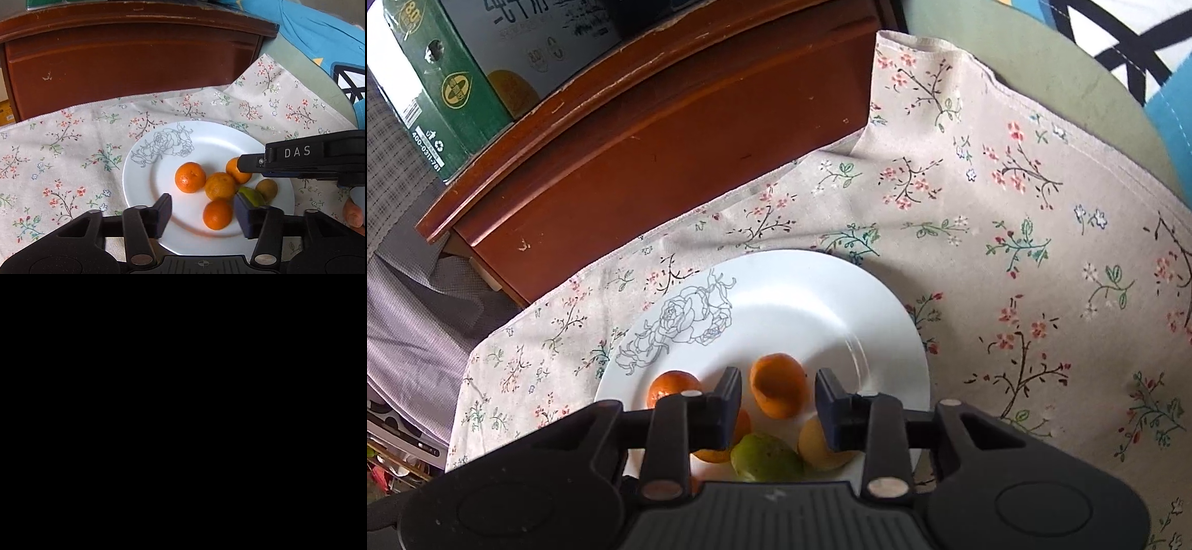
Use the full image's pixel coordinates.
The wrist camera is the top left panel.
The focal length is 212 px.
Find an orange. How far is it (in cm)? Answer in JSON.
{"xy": [218, 214], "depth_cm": 19.7}
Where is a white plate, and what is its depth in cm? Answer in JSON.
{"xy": [136, 178], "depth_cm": 21.8}
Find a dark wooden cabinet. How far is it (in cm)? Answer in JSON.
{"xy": [118, 63], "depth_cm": 27.5}
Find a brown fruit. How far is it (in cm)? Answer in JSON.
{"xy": [266, 189], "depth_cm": 22.9}
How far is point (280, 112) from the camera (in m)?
0.377
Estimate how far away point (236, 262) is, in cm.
6.0
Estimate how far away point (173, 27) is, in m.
0.274
